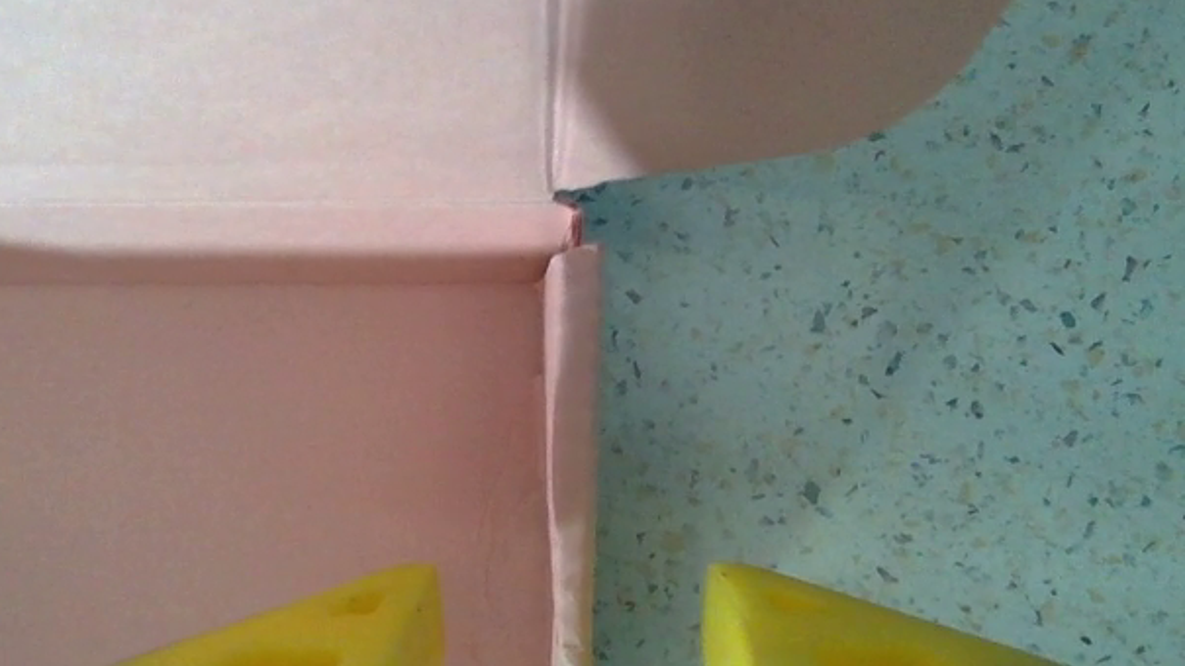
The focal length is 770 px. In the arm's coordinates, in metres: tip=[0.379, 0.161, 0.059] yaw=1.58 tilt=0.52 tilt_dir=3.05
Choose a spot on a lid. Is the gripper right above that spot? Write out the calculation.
Lid: at (216, 20)
Spot straight below the gripper: (570, 593)
Offset right in the image ≈ -0.033 m
Offset up in the image ≈ 0.060 m
Image right, in the arm's axes = (cos(yaw), sin(yaw)) = (cos(1.58), sin(1.58)) = (-0.009, 1.000)
Image up, in the arm's axes = (-sin(yaw), cos(yaw)) = (-1.000, -0.009)
Move = offset right · image right + offset up · image up = -0.033 · (-0.009, 1.000) + 0.060 · (-1.000, -0.009) = (-0.060, -0.034) m
Target = tip + move = (0.379, 0.161) + (-0.060, -0.034) = (0.319, 0.127) m
Distance to move = √((-0.060)² + (-0.034)²) = 0.069 m
Lined up (within 0.02 m)? 0.069 ≥ 0.02, so no
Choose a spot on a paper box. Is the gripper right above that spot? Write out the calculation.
Paper box: at (269, 95)
Spot straight below the gripper: (570, 593)
Offset right in the image ≈ -0.032 m
Offset up in the image ≈ 0.057 m
Image right, in the arm's axes = (cos(yaw), sin(yaw)) = (cos(1.58), sin(1.58)) = (-0.009, 1.000)
Image up, in the arm's axes = (-sin(yaw), cos(yaw)) = (-1.000, -0.009)
Move = offset right · image right + offset up · image up = -0.032 · (-0.009, 1.000) + 0.057 · (-1.000, -0.009) = (-0.057, -0.033) m
Target = tip + move = (0.379, 0.161) + (-0.057, -0.033) = (0.322, 0.128) m
Distance to move = √((-0.057)² + (-0.033)²) = 0.066 m
Lined up (within 0.02 m)? 0.066 ≥ 0.02, so no
